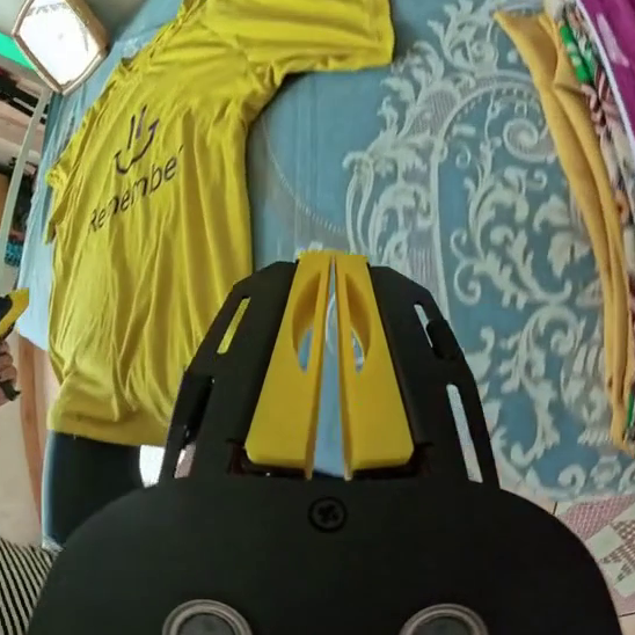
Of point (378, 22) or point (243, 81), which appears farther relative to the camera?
point (243, 81)

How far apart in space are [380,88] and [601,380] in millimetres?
288

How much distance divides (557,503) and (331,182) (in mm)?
305

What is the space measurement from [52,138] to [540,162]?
1.38 meters

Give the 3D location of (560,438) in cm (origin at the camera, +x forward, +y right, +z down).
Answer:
(16.7, 15.2, 8.4)

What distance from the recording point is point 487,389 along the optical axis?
0.635 feet

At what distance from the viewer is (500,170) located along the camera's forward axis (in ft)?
0.62

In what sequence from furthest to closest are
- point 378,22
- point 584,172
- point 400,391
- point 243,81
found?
point 243,81, point 378,22, point 584,172, point 400,391

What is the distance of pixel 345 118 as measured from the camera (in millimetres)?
255

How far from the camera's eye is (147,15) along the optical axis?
0.53m

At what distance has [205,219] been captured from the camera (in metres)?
0.32

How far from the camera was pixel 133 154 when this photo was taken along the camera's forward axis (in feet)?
1.45

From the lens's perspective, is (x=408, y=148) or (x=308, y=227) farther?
(x=308, y=227)

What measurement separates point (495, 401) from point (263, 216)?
0.828 feet

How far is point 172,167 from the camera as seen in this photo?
1.259 ft

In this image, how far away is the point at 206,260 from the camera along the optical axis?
12.90 inches

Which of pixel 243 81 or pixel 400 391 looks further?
pixel 243 81

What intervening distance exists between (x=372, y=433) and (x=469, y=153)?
0.22 meters

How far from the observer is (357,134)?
0.818 ft

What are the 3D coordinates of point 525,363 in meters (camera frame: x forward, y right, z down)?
(0.182, 0.131, 0.033)

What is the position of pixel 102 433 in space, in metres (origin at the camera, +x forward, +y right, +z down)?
(0.469, -0.359, 0.207)

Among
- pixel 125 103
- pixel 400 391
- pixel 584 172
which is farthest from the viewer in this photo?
pixel 125 103

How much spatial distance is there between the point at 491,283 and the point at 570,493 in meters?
0.16
